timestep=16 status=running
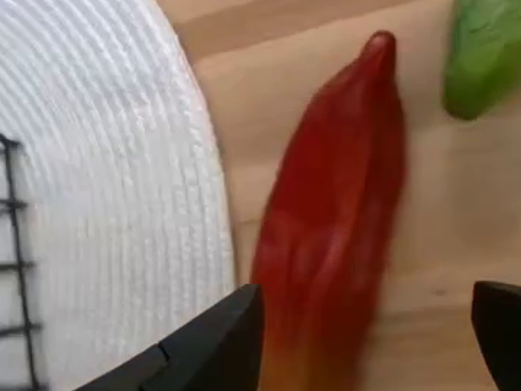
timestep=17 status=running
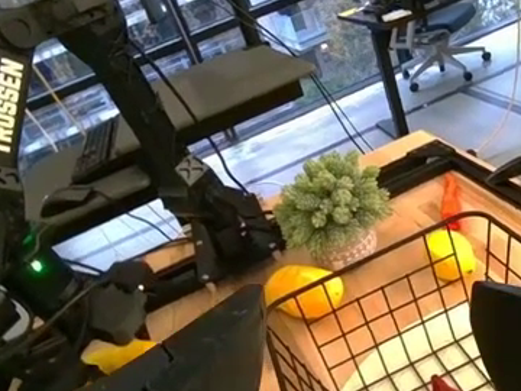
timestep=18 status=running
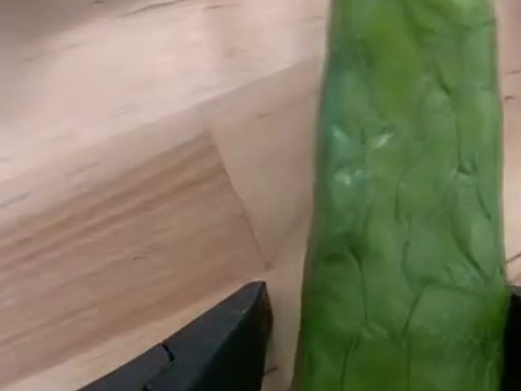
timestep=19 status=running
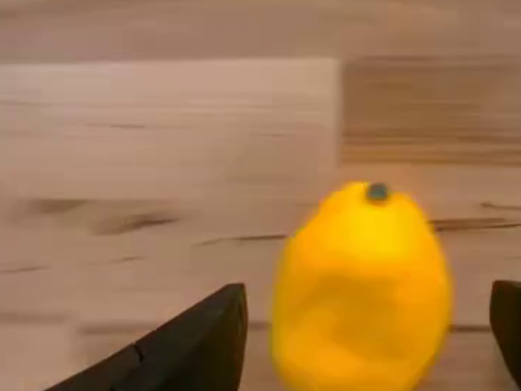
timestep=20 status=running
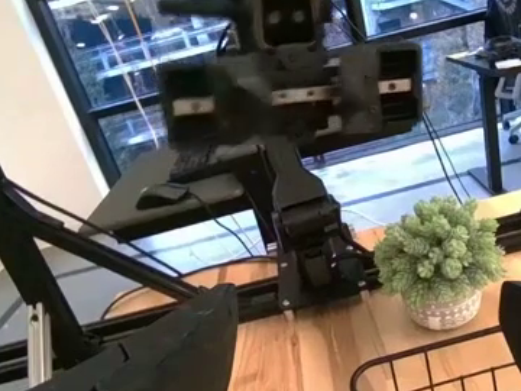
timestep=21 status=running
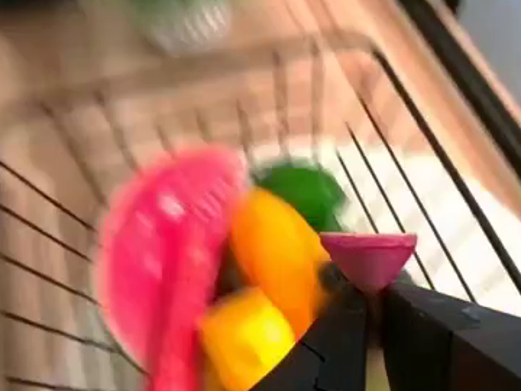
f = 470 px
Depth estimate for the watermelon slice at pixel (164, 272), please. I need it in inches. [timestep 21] 10.5 in
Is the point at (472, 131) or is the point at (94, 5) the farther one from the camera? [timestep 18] the point at (94, 5)
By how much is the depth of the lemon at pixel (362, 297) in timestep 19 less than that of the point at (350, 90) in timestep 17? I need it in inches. 146.5 in
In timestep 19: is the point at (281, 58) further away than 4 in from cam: yes
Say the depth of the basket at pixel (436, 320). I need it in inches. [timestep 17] 18.4 in
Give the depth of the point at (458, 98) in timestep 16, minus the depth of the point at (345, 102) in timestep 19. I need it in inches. -0.9 in
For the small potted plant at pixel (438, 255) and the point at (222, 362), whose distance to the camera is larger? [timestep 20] the small potted plant at pixel (438, 255)
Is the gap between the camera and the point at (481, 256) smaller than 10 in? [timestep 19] yes
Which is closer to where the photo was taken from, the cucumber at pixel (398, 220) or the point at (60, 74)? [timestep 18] the cucumber at pixel (398, 220)
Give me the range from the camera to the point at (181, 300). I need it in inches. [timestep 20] 25.8 in
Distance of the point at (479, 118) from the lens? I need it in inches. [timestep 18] 3.1 in
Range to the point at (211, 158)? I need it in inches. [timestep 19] 6.3 in
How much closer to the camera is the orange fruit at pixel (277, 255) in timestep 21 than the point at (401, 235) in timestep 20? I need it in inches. 9.2 in
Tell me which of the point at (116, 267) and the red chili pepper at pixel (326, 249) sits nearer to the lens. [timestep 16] the red chili pepper at pixel (326, 249)
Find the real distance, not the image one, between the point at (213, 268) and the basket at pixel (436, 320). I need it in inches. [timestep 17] 13.4 in
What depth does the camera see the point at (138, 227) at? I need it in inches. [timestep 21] 10.6 in
